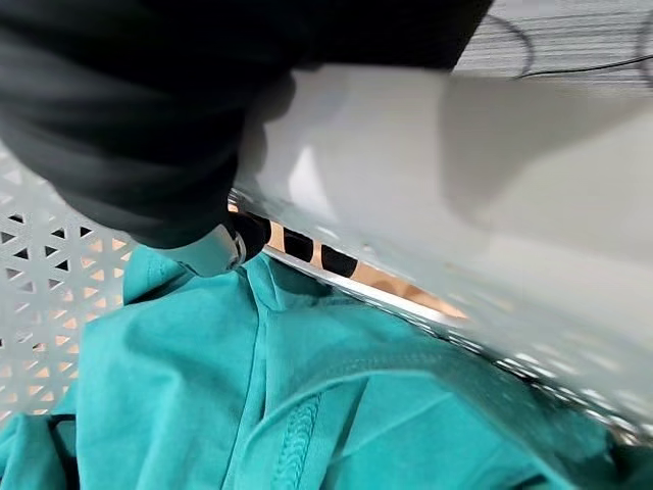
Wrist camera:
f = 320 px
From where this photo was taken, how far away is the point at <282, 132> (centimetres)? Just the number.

8

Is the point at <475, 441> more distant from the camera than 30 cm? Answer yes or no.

no

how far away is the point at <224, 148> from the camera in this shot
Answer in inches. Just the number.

3

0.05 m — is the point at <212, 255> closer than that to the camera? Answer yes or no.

no

